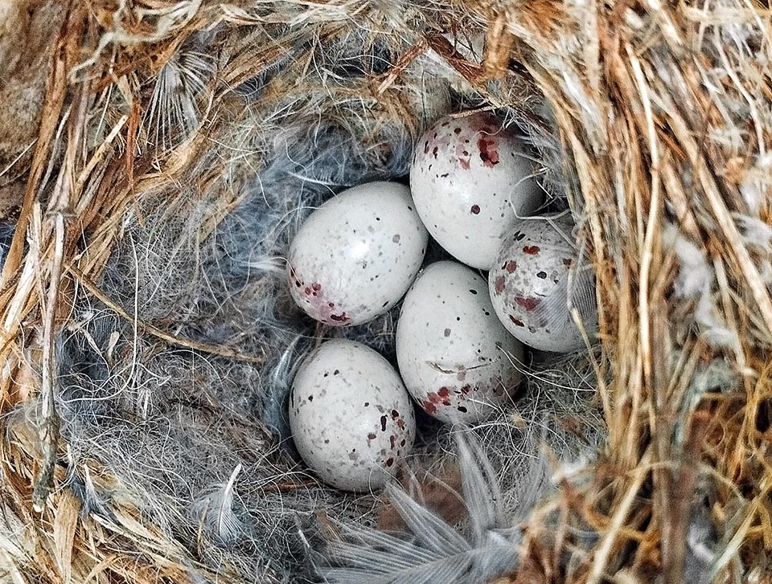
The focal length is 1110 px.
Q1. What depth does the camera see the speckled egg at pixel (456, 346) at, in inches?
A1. 5.0 inches

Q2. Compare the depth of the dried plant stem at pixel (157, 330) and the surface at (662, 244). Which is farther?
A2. the dried plant stem at pixel (157, 330)

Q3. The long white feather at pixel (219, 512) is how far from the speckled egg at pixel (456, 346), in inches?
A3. 1.3 inches

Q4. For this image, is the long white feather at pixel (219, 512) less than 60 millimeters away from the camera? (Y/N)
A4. N

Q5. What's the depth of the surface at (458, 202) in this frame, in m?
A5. 0.126 meters

